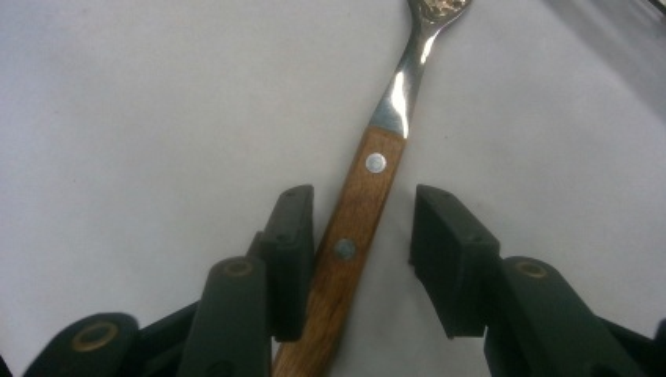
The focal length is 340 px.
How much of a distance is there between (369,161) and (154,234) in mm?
77

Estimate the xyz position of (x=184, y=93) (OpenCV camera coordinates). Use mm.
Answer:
(-53, -34, 121)

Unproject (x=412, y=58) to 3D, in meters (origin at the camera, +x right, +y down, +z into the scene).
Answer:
(0.027, -0.044, 0.114)

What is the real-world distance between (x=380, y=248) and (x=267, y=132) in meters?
0.055

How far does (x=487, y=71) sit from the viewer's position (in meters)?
0.116

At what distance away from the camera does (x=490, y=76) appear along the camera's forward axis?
11.6 centimetres

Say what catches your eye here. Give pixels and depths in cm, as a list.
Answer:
- wooden handle (355, 212): 10.1 cm

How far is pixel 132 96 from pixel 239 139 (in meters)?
0.043

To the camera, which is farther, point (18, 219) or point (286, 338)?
point (18, 219)

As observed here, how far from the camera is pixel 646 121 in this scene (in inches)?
4.38

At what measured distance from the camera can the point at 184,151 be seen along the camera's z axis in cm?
11.9

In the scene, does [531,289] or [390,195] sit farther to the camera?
[390,195]

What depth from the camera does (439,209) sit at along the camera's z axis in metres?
0.082

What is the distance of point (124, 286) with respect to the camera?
0.114 metres

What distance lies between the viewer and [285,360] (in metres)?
0.099

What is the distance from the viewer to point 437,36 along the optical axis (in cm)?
11.9

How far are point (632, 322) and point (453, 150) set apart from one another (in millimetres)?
76
